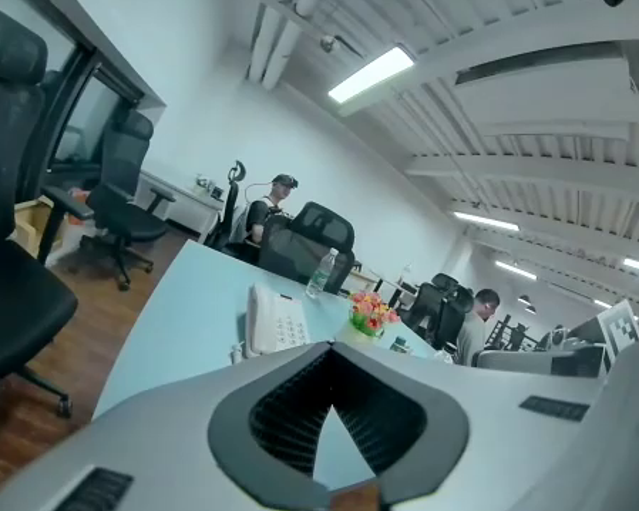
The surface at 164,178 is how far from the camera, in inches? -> Approximately 61.2 in
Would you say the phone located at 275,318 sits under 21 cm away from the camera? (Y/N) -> N
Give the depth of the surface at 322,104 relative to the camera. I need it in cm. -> Approximately 280.1 cm
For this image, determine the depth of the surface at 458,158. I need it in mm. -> Approximately 2748 mm
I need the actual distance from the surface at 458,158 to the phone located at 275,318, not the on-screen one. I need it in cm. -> Approximately 358.7 cm
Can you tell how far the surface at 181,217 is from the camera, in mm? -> Approximately 2646 mm
